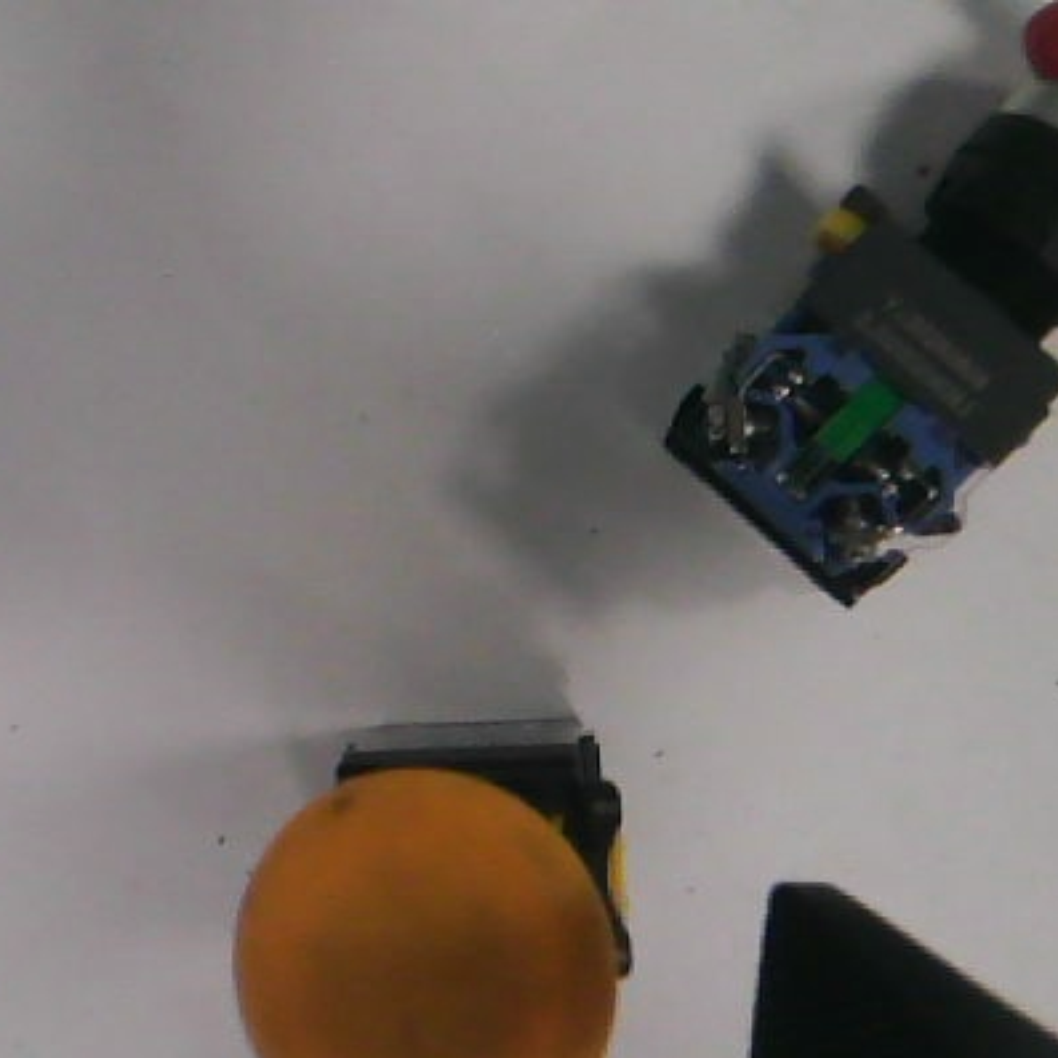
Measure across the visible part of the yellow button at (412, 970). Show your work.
Physical size ≈ 3.9 cm
Edges: (238, 970), (614, 970)
Size in the image = 614 − 238 = 376 px
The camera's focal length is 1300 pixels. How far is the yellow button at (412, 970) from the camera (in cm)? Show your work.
Distance = focal length × physical size ÷ size in the image = 1300 × 3.9 ÷ 376 = 13.5 cm
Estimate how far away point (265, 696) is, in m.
0.210
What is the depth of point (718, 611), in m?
0.199
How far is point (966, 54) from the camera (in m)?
0.190
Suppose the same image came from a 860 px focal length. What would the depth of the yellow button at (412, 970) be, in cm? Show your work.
Distance = focal length × physical size ÷ size in the image = 860 × 3.9 ÷ 376 = 8.9 cm
